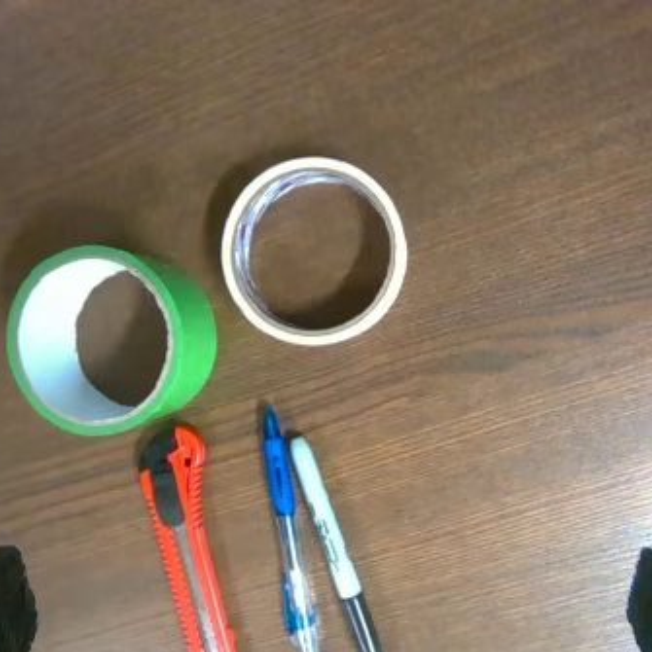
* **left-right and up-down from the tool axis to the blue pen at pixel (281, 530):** 3.1 centimetres left, 15.5 centimetres down.
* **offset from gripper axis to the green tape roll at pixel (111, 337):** 12.6 centimetres left, 6.8 centimetres down.
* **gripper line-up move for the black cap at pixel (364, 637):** 1.4 centimetres right, 20.3 centimetres down.
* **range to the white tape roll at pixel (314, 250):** 33.1 centimetres.
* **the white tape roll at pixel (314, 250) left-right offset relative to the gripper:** 1.4 centimetres left.
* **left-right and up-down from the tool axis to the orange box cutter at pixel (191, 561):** 8.1 centimetres left, 17.9 centimetres down.
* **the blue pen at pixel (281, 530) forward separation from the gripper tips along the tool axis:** 19.2 centimetres.
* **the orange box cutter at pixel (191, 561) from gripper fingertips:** 27.5 centimetres.
